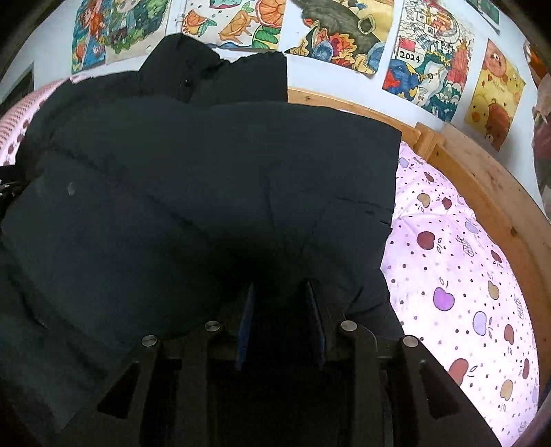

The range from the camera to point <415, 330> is 9 cm.
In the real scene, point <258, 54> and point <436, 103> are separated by 52 cm, point to point.
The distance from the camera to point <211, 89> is 22 cm.
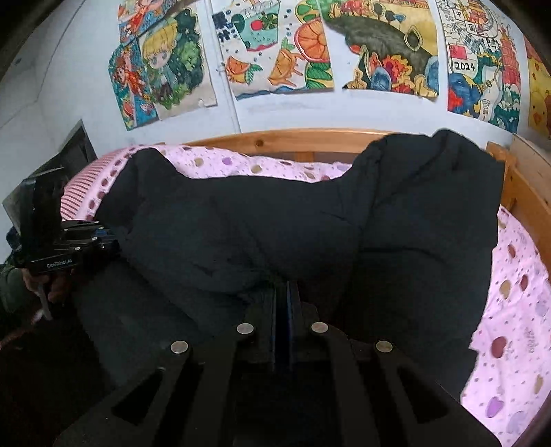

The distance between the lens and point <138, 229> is 18 cm.
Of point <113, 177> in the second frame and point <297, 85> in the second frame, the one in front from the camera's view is point <113, 177> in the second frame.
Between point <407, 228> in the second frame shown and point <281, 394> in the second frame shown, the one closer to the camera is point <281, 394> in the second frame shown.
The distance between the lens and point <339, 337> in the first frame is 7 cm.
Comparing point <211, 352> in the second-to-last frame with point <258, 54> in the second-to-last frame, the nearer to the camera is point <211, 352> in the second-to-last frame.
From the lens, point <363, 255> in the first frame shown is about 11 cm away.
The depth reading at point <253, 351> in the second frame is 7 cm.
